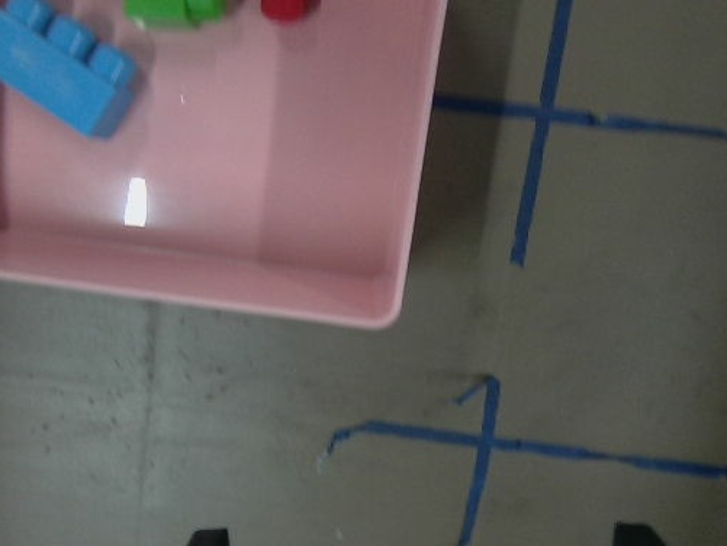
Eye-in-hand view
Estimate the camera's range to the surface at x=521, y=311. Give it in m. 0.47 m.
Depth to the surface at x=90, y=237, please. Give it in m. 0.48 m.
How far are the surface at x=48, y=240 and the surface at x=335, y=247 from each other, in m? 0.20 m.
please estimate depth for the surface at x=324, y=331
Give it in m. 0.48 m.
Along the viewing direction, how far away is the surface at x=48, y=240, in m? 0.47 m.
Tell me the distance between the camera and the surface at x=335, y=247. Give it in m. 0.47 m.
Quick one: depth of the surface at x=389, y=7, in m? 0.44 m.
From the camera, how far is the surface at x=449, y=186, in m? 0.46 m.
